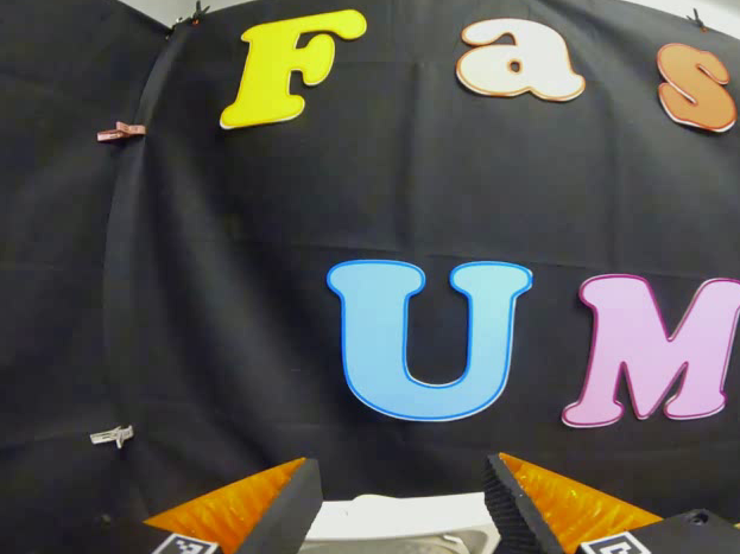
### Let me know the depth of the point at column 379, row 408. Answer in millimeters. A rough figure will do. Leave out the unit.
622

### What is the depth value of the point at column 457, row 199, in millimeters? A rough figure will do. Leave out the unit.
595

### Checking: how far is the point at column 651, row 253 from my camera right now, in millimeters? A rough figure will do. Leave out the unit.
500

